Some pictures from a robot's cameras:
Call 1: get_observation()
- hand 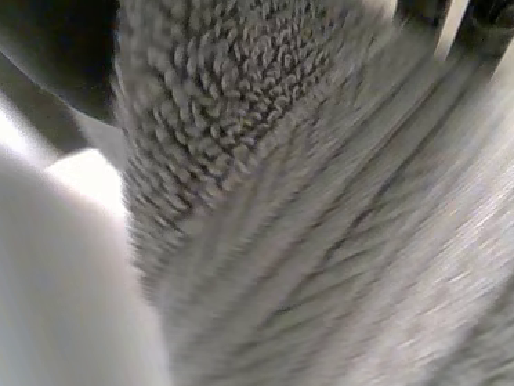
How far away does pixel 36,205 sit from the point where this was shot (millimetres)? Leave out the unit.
549
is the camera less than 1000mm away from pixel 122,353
Yes.
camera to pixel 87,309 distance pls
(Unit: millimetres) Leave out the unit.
508
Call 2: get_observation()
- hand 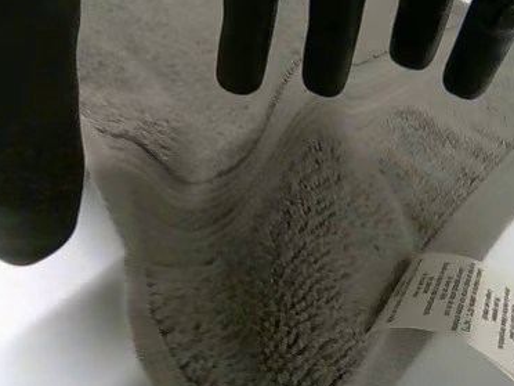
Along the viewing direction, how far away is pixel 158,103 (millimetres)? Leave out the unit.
362
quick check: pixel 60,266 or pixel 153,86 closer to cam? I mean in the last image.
pixel 60,266
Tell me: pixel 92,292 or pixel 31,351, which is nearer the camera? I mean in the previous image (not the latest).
pixel 31,351
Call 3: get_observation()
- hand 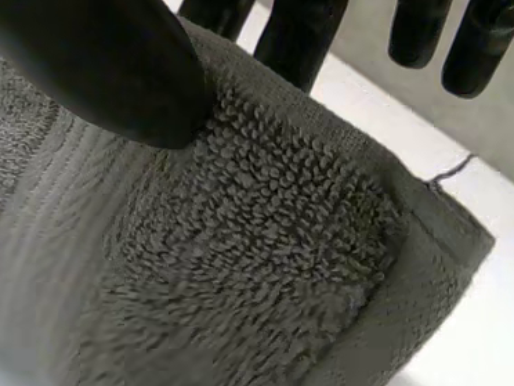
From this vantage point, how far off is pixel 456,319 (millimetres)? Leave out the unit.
471
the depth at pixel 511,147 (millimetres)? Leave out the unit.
645
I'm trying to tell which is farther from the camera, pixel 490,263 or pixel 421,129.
pixel 421,129
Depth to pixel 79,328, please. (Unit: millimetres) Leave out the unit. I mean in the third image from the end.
485
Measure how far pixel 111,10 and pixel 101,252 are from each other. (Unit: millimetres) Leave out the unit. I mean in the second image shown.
226
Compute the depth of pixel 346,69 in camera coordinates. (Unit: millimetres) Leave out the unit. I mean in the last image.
709
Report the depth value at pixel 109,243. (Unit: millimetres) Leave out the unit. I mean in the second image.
297
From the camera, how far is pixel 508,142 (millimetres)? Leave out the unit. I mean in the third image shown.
645
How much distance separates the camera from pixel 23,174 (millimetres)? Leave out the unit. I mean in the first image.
568
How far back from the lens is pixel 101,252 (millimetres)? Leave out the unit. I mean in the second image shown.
294
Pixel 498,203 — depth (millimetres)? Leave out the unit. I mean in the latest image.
608
